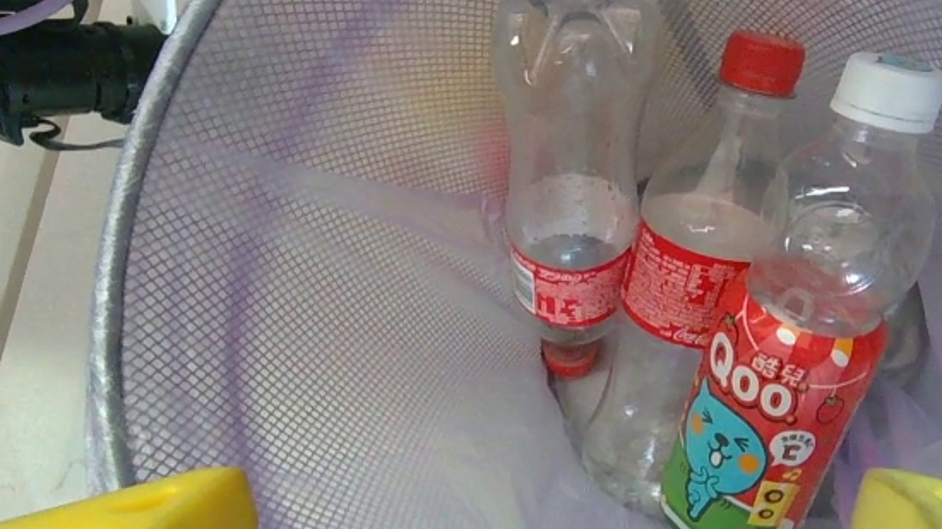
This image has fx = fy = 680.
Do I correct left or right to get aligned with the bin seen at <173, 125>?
left
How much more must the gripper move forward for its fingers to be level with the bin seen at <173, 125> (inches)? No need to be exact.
5
